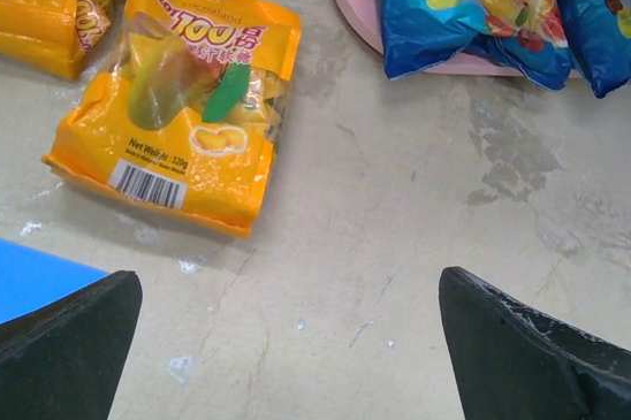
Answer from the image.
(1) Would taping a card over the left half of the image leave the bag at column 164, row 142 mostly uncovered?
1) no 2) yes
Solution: 1)
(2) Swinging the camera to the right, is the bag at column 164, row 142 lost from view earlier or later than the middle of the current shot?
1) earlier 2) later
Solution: 1)
